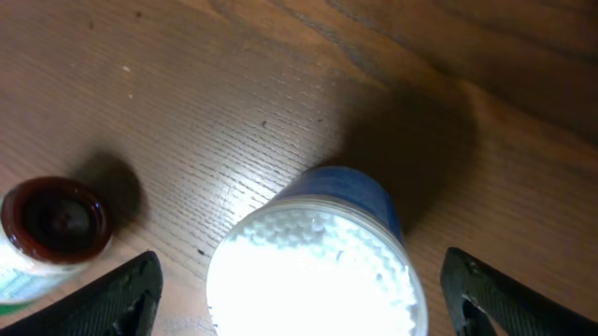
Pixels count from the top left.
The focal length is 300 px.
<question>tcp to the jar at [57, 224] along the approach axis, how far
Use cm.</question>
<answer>Roughly 8.5 centimetres</answer>
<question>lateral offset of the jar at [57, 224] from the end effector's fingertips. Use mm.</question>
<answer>Left by 152 millimetres</answer>
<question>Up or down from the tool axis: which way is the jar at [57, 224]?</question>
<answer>Down</answer>
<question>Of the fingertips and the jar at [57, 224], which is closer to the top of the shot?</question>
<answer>The jar at [57, 224]</answer>
